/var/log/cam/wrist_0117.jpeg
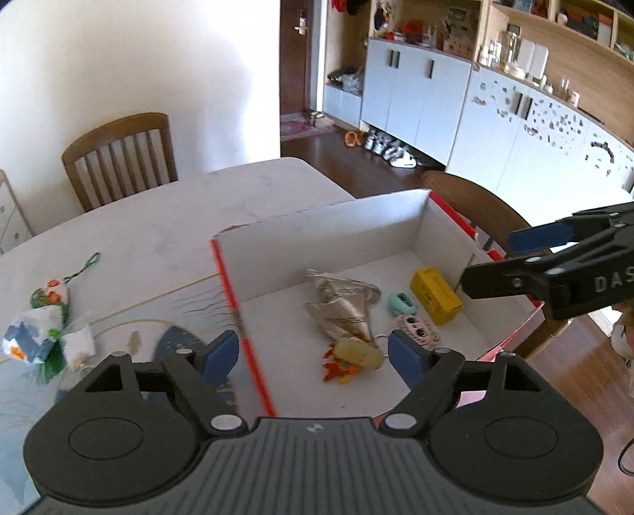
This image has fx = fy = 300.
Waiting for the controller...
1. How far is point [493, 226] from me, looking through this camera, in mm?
528
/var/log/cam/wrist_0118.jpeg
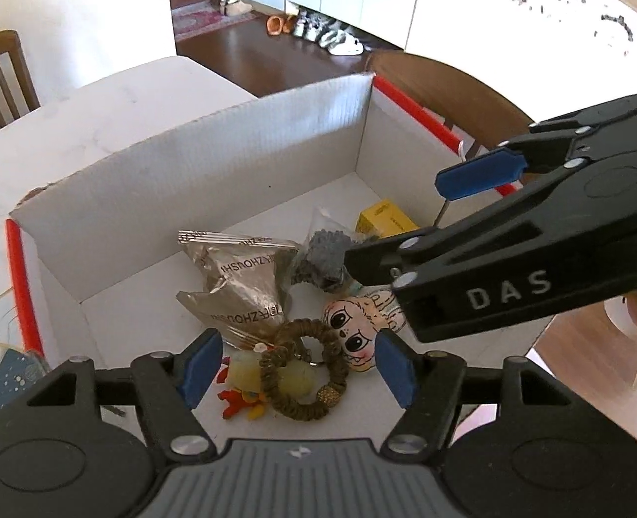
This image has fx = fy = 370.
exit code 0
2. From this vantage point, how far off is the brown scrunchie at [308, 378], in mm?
211
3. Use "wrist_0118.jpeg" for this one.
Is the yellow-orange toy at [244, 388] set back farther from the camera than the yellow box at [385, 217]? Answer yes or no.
No.
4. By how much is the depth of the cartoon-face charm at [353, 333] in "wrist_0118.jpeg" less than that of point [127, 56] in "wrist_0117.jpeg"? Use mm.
494
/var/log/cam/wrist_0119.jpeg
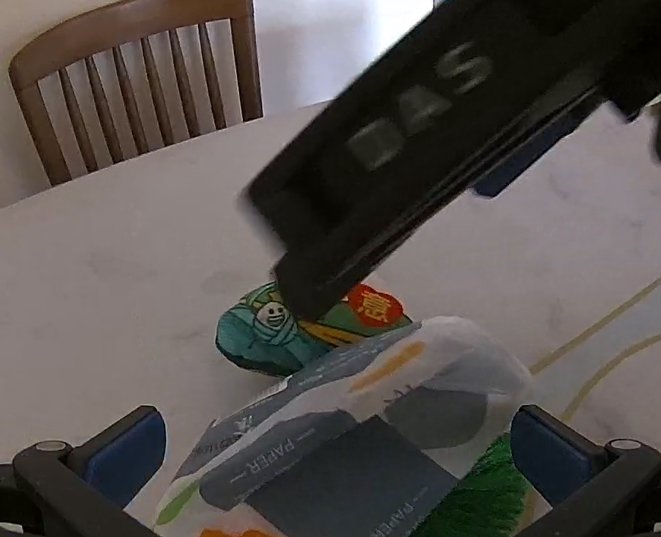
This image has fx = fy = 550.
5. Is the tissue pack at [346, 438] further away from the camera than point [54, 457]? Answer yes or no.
Yes.
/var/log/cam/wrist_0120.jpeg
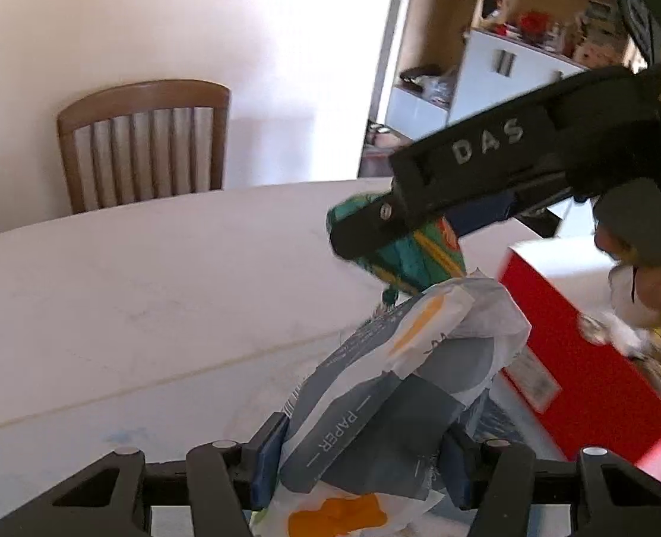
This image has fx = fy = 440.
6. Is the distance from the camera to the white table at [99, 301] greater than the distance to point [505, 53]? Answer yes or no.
No.
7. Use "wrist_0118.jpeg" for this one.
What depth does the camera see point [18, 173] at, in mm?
314
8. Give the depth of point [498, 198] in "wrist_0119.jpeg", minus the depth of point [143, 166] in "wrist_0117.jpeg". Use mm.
-685
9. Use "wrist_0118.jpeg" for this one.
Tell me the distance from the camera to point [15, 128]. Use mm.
356
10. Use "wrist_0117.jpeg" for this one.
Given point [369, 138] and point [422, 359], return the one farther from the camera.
point [369, 138]
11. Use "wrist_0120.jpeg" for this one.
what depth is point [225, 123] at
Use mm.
1099
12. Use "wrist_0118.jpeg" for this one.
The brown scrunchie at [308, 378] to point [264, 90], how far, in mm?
1799
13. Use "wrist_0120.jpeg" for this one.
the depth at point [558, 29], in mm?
2102
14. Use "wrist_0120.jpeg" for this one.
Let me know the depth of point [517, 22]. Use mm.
2309
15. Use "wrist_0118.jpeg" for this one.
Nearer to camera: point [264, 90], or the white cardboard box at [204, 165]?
white cardboard box at [204, 165]
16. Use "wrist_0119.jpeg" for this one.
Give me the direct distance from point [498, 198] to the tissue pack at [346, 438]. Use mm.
226
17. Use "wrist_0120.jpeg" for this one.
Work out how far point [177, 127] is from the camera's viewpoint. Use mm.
1079
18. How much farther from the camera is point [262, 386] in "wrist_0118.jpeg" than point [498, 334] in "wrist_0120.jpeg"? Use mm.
69
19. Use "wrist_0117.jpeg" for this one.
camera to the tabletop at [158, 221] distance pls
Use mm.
467
